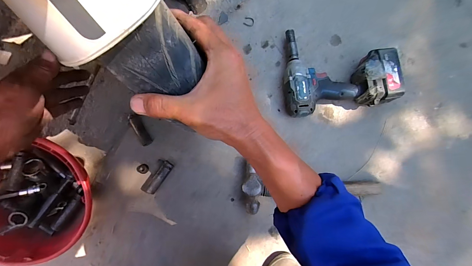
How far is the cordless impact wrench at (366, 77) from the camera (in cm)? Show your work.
Edge pixels: (283, 75), (403, 76)
Physical size across the view ≈ 27.3 cm
Apparent size = √((403 - 283)² + (76 - 75)²) = 120 px
Focal length ≈ 240 px
Distance from the camera = focal length · physical size / apparent size = 240 · 27.3 / 120 = 54.6 cm
